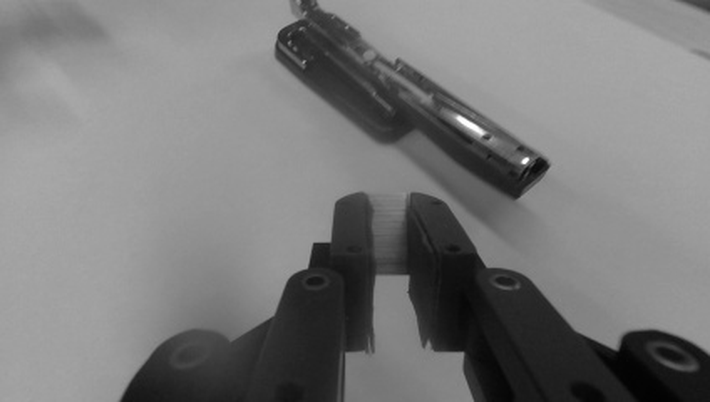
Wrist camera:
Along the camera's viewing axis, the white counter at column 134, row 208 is 21.6 centimetres out.
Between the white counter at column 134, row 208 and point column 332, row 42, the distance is 16.4 centimetres.
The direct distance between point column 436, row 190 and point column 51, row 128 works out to 27.0 centimetres.
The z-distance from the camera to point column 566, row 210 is 20.3 centimetres.
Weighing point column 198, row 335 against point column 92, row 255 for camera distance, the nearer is point column 198, row 335.
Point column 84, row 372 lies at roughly 16.9 centimetres from the camera.
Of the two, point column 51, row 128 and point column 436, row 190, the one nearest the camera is point column 436, row 190.
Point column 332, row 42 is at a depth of 24.6 centimetres.
